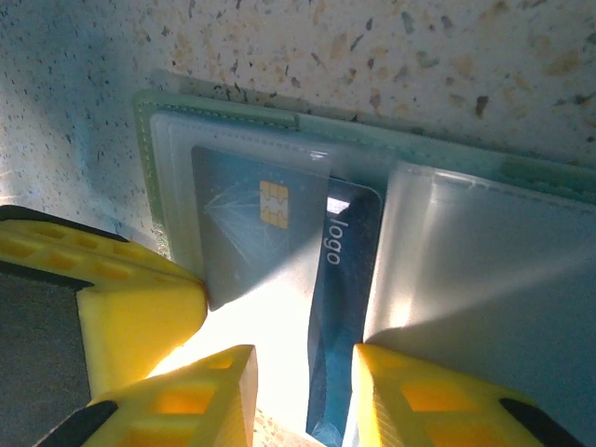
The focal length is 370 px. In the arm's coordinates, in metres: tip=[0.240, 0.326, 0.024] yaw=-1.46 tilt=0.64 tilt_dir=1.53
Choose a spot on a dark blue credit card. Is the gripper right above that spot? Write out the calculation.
Dark blue credit card: at (355, 207)
Spot straight below the gripper: (322, 345)
Gap right in the picture ~ 0.009 m
Gap up in the picture ~ 0.041 m
Picture right, in the arm's axes = (cos(yaw), sin(yaw)) = (cos(-1.46), sin(-1.46)) = (0.111, -0.994)
Picture up, in the arm's axes = (-sin(yaw), cos(yaw)) = (0.994, 0.111)
Move = gap right * picture right + gap up * picture up = 0.009 * (0.111, -0.994) + 0.041 * (0.994, 0.111) = (0.042, -0.004) m
Target = tip + move = (0.240, 0.326) + (0.042, -0.004) = (0.282, 0.322) m
Distance to move = sqrt(0.042**2 + (-0.004)**2) = 0.042 m
Lined up (within 0.02 m)? 0.042 >= 0.02, so no
